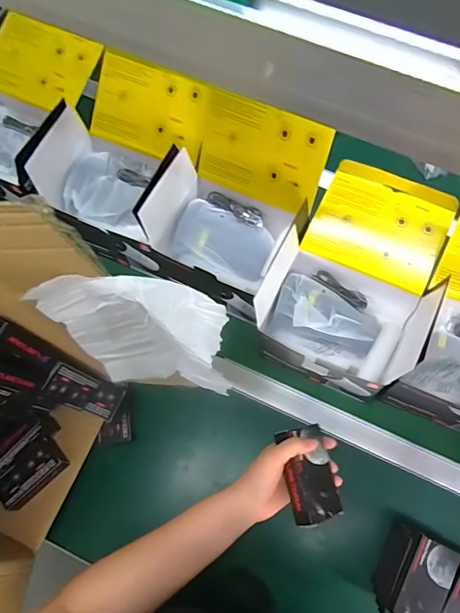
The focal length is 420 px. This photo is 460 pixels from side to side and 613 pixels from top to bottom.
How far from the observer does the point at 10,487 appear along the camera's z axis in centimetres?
64.2

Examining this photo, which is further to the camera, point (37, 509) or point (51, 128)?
point (51, 128)

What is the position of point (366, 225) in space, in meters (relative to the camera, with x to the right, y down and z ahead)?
(0.218, -0.125, 0.666)

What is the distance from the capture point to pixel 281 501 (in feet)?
1.484

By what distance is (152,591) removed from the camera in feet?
1.264

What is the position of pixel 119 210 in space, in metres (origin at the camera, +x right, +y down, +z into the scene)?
(-0.183, -0.157, 0.762)

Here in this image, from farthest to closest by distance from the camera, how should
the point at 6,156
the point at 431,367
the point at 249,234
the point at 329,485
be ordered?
the point at 6,156 > the point at 249,234 > the point at 431,367 > the point at 329,485

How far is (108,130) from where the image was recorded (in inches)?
31.09

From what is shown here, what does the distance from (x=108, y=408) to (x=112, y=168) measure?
42.3 centimetres

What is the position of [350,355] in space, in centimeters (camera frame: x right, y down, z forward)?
(19.2, 7.9, 64.5)

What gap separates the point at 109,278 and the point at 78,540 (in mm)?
497

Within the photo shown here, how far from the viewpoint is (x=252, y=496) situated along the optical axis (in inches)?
16.80

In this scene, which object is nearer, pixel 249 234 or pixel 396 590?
pixel 396 590

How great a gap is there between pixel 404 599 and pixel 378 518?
0.275m

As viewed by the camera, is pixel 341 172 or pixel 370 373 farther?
pixel 341 172

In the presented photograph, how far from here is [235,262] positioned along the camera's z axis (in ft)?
2.364

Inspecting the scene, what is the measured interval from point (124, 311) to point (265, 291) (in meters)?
0.221

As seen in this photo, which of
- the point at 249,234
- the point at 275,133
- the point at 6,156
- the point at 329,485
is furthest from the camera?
the point at 6,156

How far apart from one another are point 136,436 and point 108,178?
1.436ft

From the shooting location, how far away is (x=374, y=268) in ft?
2.122

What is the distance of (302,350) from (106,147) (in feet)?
1.630

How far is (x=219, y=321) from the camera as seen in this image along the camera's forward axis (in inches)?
18.17

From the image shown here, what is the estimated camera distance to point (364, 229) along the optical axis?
664mm
